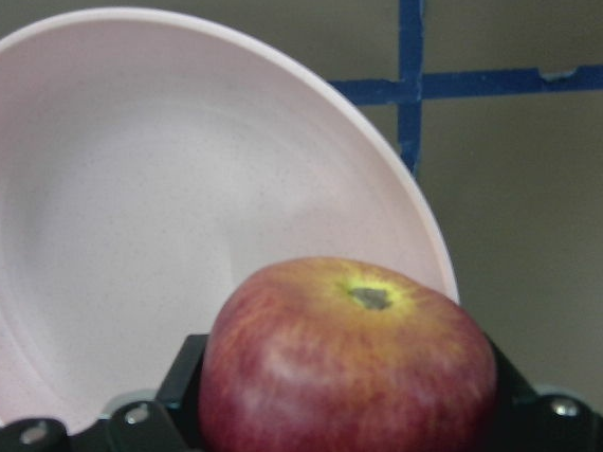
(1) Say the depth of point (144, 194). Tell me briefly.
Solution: About 0.168 meters from the camera.
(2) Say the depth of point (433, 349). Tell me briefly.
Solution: About 0.108 meters from the camera.
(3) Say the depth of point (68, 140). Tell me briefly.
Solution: About 0.161 meters from the camera.
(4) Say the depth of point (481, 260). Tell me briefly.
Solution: About 0.227 meters from the camera.
